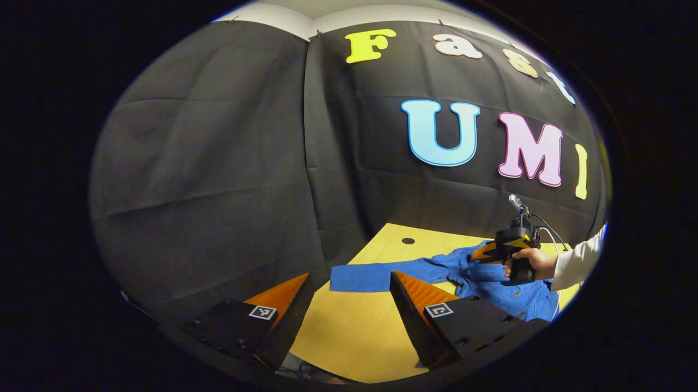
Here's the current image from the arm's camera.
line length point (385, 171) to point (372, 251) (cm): 40.8
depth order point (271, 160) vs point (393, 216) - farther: point (393, 216)
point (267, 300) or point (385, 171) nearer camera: point (267, 300)
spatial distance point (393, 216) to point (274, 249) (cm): 59.7
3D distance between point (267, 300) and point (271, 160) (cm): 68.0
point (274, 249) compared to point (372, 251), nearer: point (372, 251)
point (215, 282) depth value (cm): 46.2
